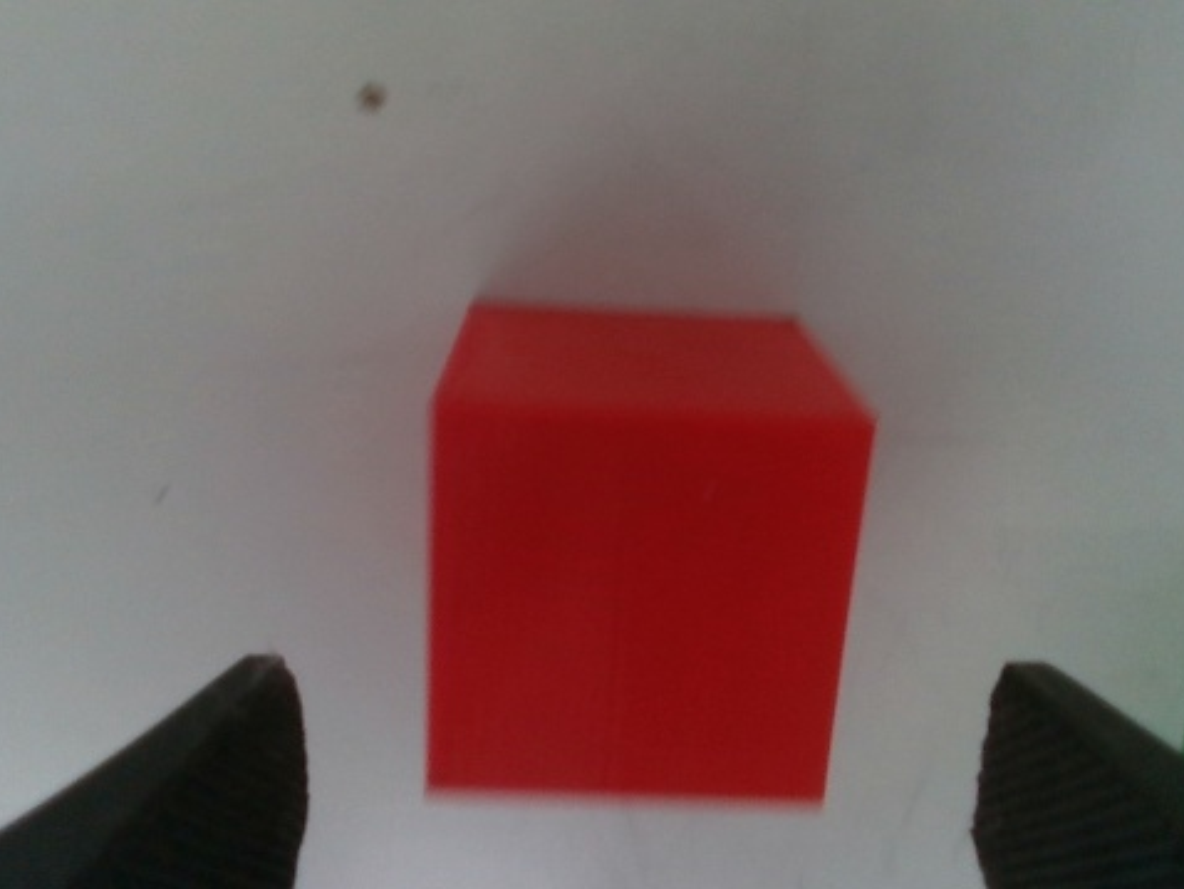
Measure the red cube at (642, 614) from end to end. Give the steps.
Real size ~ 6.8 cm
Edge pixels: (632, 794), (659, 312)
Size in pixels = sqrt((659 - 632)**2 + (794 - 312)**2) = 483 px
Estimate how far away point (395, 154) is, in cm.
16.1
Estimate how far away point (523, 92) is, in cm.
15.8
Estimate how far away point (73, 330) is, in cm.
16.7
